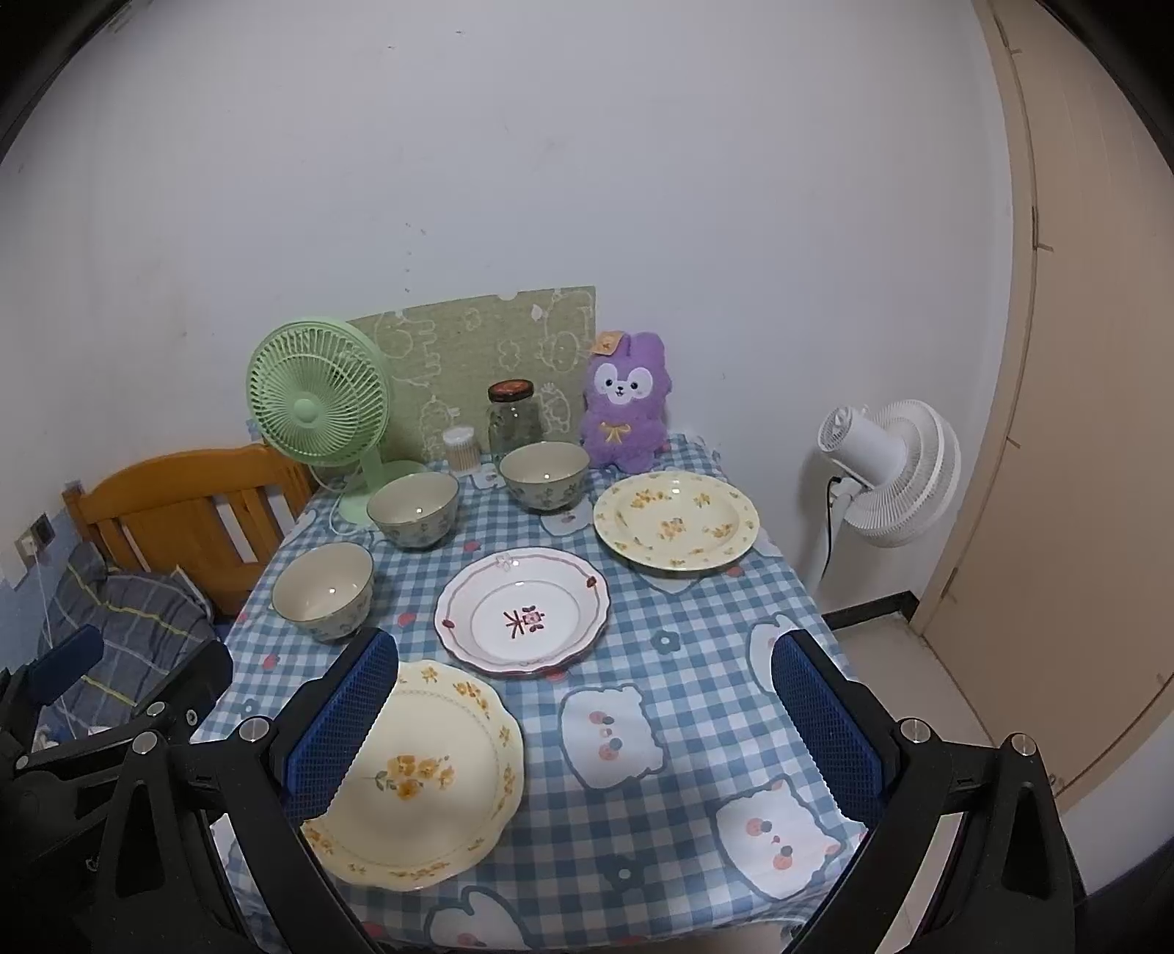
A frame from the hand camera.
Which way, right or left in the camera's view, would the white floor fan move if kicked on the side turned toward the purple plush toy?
right
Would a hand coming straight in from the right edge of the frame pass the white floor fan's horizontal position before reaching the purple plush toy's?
yes
